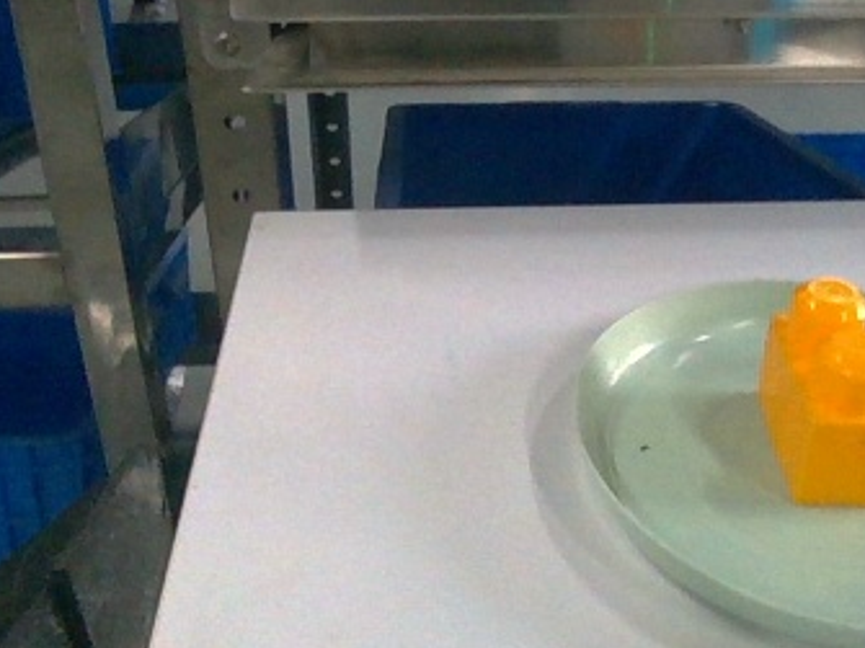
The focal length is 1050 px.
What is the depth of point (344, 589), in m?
0.32
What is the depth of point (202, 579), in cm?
32.6
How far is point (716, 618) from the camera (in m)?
0.31
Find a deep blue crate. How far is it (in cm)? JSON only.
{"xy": [639, 132], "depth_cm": 105.2}
